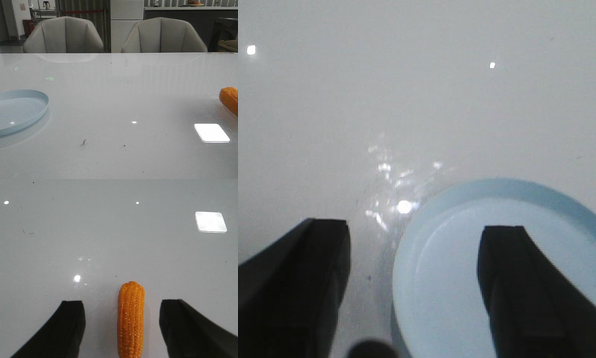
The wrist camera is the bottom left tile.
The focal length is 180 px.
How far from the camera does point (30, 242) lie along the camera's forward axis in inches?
16.79

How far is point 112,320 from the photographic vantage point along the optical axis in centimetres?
32.3

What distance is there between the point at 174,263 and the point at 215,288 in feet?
0.297

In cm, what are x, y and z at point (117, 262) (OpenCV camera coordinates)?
(-0.1, -0.3, 39.3)

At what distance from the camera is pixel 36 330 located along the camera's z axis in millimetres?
313

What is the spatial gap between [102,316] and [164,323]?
0.239m

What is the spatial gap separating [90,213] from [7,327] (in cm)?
31.4

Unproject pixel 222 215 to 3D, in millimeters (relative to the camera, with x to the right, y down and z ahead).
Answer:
(271, -125, 478)

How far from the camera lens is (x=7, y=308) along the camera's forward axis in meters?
0.336

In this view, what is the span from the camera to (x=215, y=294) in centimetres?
35.0

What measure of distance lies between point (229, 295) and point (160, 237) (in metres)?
0.185

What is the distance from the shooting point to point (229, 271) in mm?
379

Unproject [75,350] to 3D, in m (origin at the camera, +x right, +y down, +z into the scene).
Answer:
(-0.021, 0.042, 0.090)

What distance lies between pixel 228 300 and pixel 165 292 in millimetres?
116

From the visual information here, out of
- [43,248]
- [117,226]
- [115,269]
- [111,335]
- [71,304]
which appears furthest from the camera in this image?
[117,226]

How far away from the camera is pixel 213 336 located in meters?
0.074

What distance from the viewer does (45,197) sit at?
1.709 ft

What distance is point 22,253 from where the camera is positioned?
40.7cm

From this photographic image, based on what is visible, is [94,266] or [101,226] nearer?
[94,266]

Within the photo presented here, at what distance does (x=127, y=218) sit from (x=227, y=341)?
0.428 meters

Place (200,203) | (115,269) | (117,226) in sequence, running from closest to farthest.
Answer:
(115,269) < (117,226) < (200,203)

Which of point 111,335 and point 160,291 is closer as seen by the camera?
point 111,335
